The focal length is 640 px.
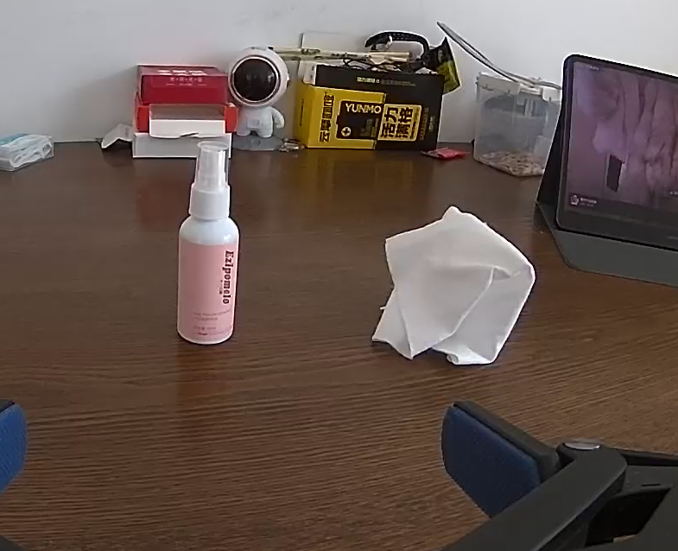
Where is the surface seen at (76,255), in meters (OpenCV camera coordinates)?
(-0.197, -0.015, 0.459)

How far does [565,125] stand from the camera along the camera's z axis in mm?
633

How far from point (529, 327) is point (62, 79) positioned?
0.638 meters

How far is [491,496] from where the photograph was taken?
117 mm

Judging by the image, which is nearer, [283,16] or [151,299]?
[151,299]

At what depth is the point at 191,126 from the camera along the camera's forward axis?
71.1 centimetres

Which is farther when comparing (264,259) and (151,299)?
(264,259)

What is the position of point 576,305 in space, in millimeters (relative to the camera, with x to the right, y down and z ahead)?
(187, 24, 480)

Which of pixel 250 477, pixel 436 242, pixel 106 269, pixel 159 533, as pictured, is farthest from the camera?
pixel 106 269

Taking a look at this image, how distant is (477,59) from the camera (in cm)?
90.3

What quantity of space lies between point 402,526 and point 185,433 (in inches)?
4.39

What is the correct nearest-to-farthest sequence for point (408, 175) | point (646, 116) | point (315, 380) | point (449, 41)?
point (315, 380), point (646, 116), point (408, 175), point (449, 41)

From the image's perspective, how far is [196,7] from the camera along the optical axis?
0.767 meters

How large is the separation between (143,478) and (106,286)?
0.192m

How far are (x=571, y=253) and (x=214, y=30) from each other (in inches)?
20.71

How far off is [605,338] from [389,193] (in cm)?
32.1

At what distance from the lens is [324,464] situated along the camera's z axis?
28.9cm

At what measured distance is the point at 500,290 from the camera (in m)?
0.372

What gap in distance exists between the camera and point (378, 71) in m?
0.815

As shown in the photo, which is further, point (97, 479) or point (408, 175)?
point (408, 175)

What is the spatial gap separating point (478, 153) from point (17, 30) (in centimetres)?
63.7

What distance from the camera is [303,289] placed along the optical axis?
0.452m

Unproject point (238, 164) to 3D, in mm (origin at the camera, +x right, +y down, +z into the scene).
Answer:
(-115, -128, 732)
